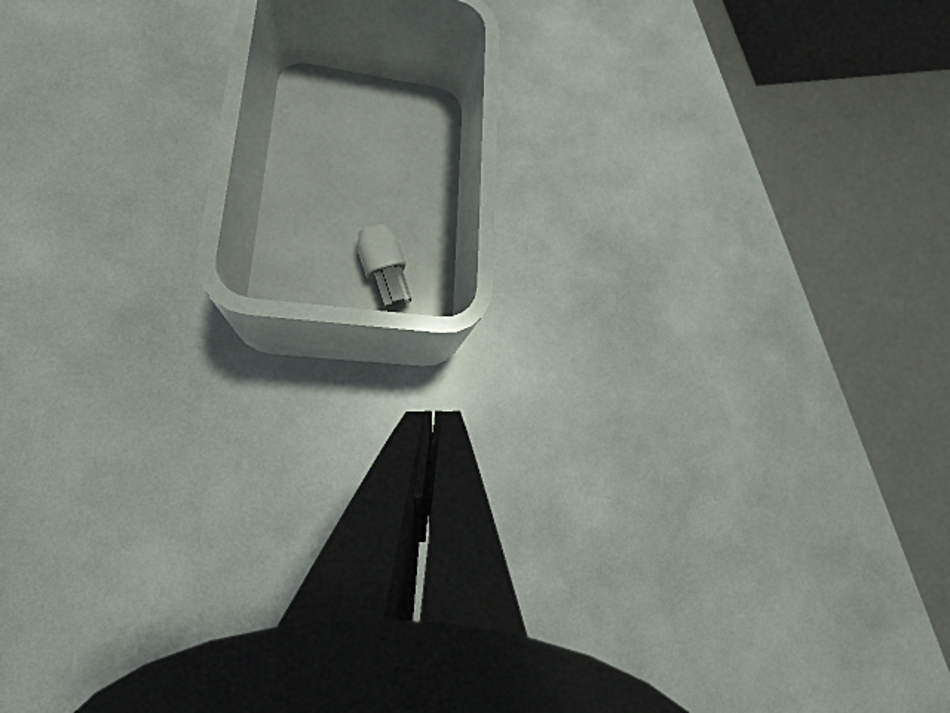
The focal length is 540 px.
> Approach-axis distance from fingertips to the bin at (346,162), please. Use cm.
about 13.4cm
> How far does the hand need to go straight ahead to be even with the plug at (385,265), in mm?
about 93mm
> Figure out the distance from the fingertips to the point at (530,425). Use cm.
about 9.6cm
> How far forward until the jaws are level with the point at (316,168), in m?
about 0.129m
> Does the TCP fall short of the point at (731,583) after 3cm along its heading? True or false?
true
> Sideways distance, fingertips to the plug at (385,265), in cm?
2.4cm to the left
